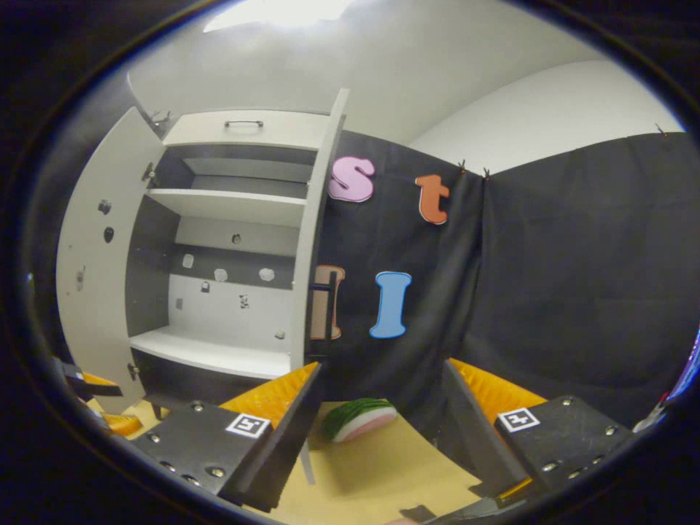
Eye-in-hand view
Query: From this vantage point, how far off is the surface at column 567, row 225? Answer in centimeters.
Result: Around 63cm.
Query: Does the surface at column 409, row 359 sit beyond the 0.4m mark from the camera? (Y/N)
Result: Y
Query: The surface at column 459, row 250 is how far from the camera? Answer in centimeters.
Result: Approximately 103cm.
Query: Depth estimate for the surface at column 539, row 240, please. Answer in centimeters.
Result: It's roughly 76cm from the lens.
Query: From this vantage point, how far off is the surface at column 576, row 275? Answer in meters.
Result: Roughly 0.57m from the viewpoint.
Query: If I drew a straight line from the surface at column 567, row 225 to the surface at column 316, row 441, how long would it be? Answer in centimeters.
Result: They're about 136cm apart.
